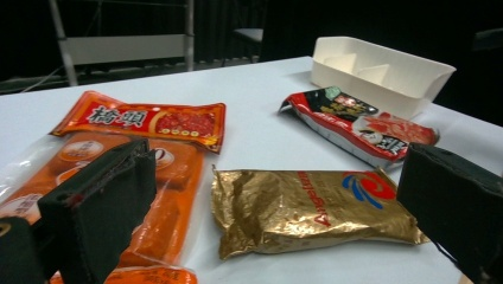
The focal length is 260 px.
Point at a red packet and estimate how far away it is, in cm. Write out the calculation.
Position in the image: (189, 123)
Edge pixels: (69, 111), (223, 128)
Apparent size = √((223 − 69)² + (128 − 111)²) = 155 px
Real size ≈ 18.5 cm
Depth = focal length × real size ÷ apparent size = 260 × 18.5 ÷ 155 = 31.0 cm
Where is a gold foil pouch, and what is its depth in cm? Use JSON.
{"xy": [285, 211], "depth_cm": 20.3}
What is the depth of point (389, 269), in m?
0.201
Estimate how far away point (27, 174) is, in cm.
21.5
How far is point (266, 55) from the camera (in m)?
1.621
